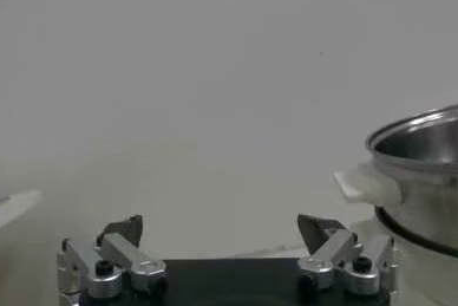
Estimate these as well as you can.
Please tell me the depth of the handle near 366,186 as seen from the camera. 0.347m
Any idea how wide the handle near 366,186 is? 0.054m
